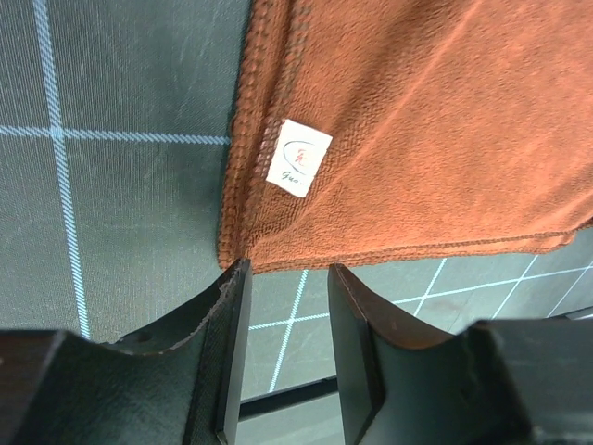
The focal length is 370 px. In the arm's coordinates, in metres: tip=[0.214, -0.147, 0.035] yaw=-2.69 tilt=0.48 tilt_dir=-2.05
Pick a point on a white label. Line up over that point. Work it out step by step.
White label: pixel (301, 147)
Going straight down, the gripper lands at: (275, 246)
Error right in the image ≈ 0.009 m
Error up in the image ≈ 0.048 m
Image right, in the arm's axes = (cos(yaw), sin(yaw)) = (cos(-2.69), sin(-2.69)) = (-0.900, -0.436)
Image up, in the arm's axes = (-sin(yaw), cos(yaw)) = (0.436, -0.900)
Move = error right × image right + error up × image up = 0.009 × (-0.900, -0.436) + 0.048 × (0.436, -0.900) = (0.013, -0.047) m
Target = tip + move = (0.214, -0.147) + (0.013, -0.047) = (0.227, -0.194) m
Distance to move = √(0.013² + (-0.047)²) = 0.049 m
Lined up before the move (within 0.02 m)? 0.049 ≥ 0.02, so no
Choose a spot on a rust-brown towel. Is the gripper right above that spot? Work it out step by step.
Rust-brown towel: pixel (454, 104)
Going straight down, the gripper lands at: (275, 246)
Error right in the image ≈ 0.084 m
Error up in the image ≈ 0.055 m
Image right, in the arm's axes = (cos(yaw), sin(yaw)) = (cos(-2.69), sin(-2.69)) = (-0.900, -0.436)
Image up, in the arm's axes = (-sin(yaw), cos(yaw)) = (0.436, -0.900)
Move = error right × image right + error up × image up = 0.084 × (-0.900, -0.436) + 0.055 × (0.436, -0.900) = (-0.052, -0.086) m
Target = tip + move = (0.214, -0.147) + (-0.052, -0.086) = (0.162, -0.233) m
Distance to move = √((-0.052)² + (-0.086)²) = 0.100 m
Lined up (within 0.02 m)? 0.100 ≥ 0.02, so no
